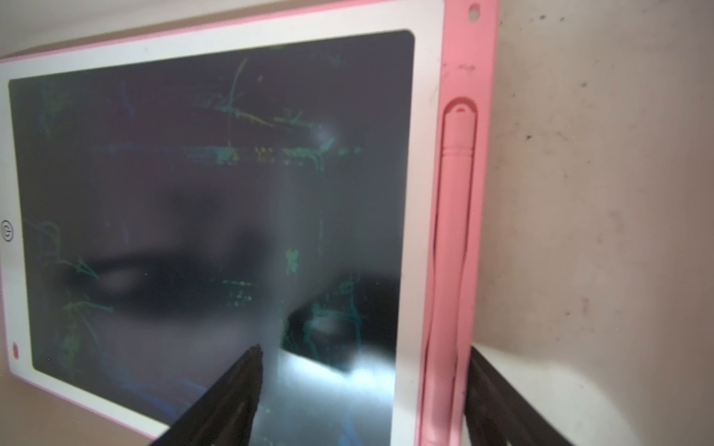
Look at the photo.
the pink-framed tablet distance (gripper tips) (centimeters): 8.1
